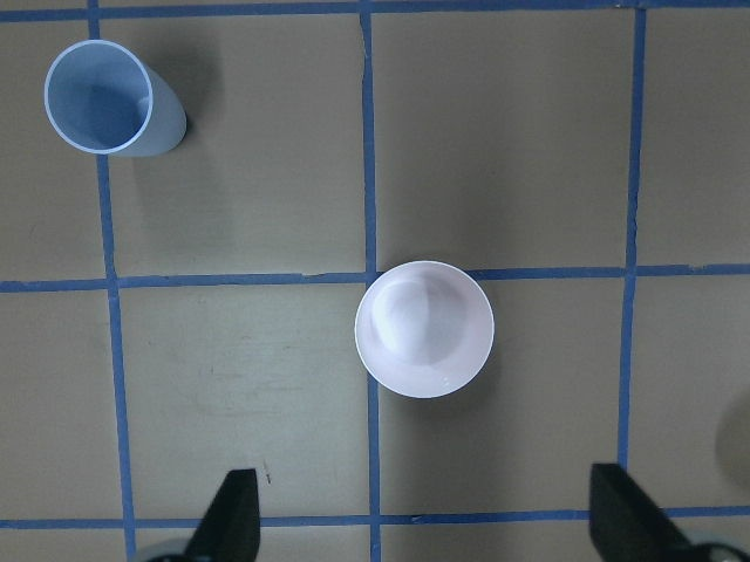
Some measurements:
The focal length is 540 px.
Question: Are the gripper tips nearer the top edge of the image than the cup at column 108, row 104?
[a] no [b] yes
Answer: a

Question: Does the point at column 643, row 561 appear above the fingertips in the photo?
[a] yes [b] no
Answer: b

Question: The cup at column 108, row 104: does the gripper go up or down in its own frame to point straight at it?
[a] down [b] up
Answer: b

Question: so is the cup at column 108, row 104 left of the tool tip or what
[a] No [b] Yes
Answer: b

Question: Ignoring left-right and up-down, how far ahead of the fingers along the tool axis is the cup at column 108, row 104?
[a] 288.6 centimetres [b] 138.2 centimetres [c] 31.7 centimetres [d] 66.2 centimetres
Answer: c

